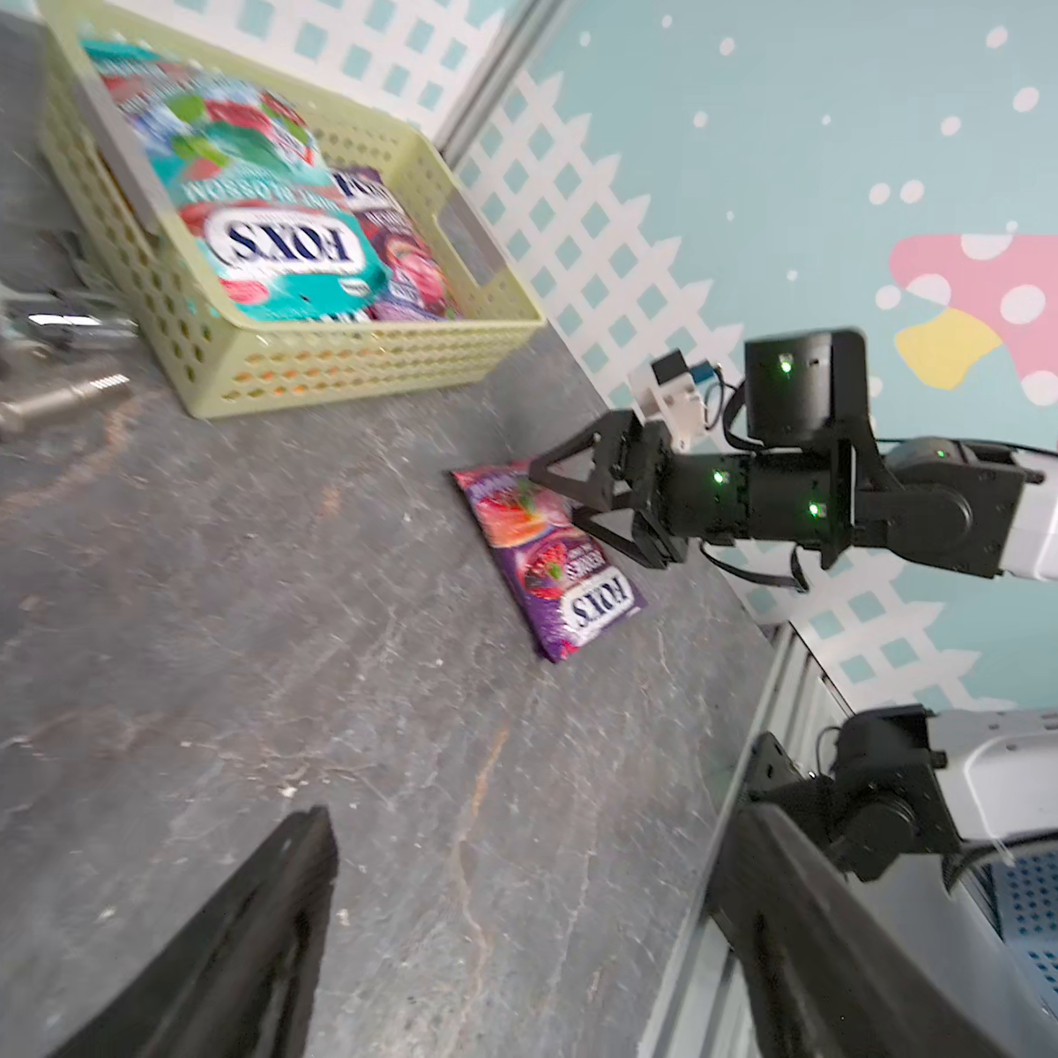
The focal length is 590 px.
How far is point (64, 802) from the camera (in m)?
0.214
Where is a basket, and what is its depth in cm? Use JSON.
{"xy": [239, 365], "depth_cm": 30.2}
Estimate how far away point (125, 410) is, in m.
0.304
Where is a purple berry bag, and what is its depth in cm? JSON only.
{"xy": [574, 592], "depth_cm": 43.8}
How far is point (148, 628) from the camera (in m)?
0.261
